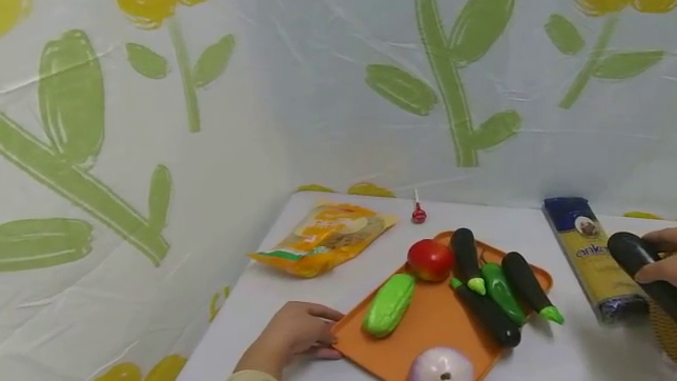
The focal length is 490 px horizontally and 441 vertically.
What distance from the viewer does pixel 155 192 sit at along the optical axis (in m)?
0.71

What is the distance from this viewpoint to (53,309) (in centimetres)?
60.8

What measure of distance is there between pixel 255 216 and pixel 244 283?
16.5cm

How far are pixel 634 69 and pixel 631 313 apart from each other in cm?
39.2

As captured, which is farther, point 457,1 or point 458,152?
point 458,152

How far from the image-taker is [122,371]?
72.7 centimetres

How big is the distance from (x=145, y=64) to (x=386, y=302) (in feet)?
1.43

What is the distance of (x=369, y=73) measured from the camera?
0.77 metres

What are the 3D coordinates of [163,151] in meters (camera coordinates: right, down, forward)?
(-0.218, -0.054, 0.713)

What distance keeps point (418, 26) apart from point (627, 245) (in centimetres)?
43.4

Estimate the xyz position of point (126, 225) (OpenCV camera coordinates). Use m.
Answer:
(-0.251, 0.050, 0.678)

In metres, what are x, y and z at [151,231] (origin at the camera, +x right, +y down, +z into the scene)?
(-0.238, 0.063, 0.720)

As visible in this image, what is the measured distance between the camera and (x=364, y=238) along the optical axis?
2.740 feet

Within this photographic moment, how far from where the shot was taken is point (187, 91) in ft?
2.40

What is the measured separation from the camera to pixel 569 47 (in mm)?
654

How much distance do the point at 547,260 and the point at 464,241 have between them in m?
0.14

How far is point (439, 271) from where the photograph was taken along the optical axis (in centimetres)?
73.3

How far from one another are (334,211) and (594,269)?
44.9cm

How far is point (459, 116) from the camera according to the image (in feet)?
2.56

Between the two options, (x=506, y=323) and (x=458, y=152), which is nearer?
(x=506, y=323)
